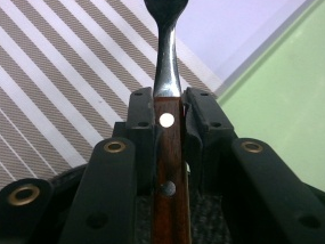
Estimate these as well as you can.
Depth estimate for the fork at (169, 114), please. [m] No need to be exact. approx. 0.10 meters
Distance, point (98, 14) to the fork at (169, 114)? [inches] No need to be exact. approx. 7 inches
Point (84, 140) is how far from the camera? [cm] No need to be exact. approx. 20 centimeters
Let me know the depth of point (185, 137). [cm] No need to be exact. approx. 9 centimeters
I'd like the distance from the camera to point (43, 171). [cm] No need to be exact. approx. 19 centimeters
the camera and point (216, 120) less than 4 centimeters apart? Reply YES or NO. NO
